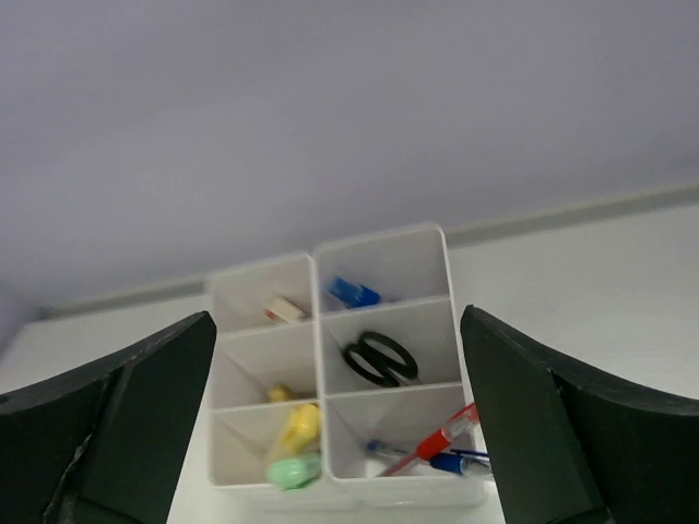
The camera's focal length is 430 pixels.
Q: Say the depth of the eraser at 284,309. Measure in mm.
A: About 356 millimetres.
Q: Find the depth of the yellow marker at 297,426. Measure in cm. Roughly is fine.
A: About 28 centimetres.
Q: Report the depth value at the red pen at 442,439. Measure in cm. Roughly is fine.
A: About 25 centimetres.
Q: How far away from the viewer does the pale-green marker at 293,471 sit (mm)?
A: About 242 millimetres.
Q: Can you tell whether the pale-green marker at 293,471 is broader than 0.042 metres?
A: No.
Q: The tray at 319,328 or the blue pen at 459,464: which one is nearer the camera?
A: The blue pen.
